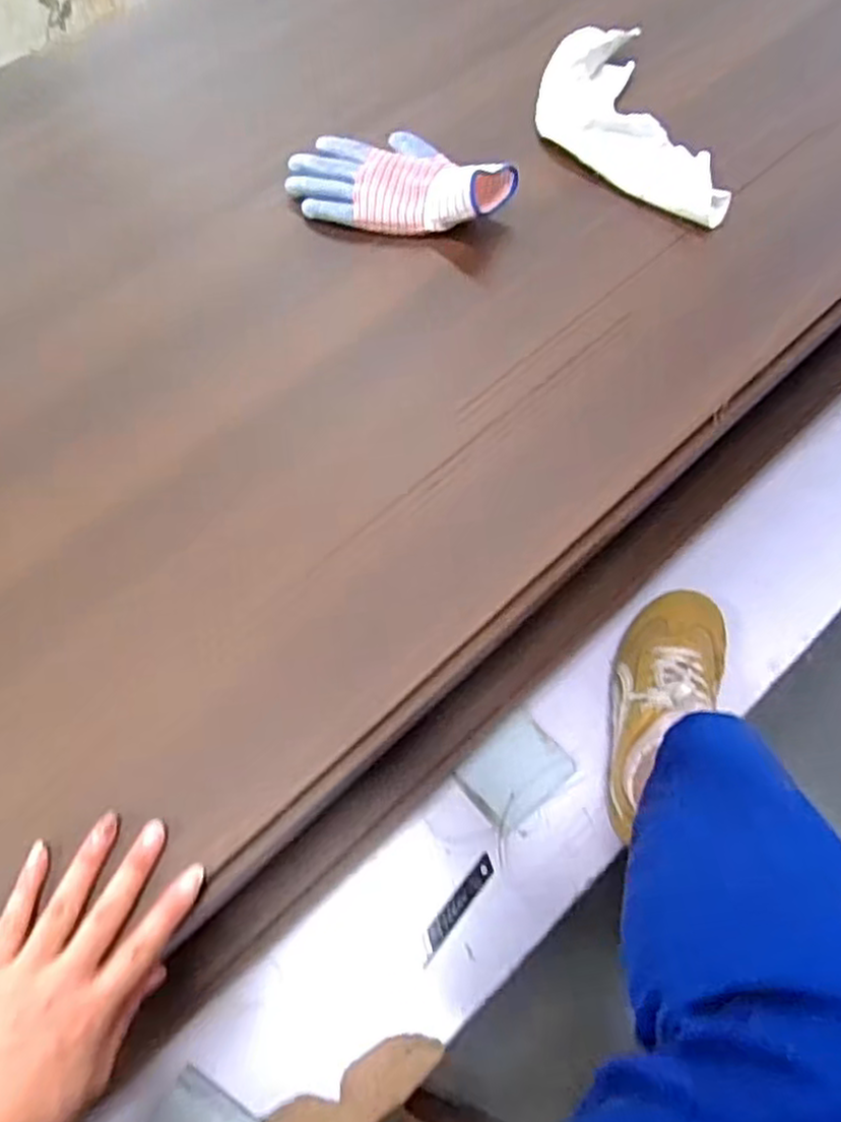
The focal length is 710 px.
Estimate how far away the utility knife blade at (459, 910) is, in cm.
61.7
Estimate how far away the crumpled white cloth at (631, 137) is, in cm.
65.8
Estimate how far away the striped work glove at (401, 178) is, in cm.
62.6
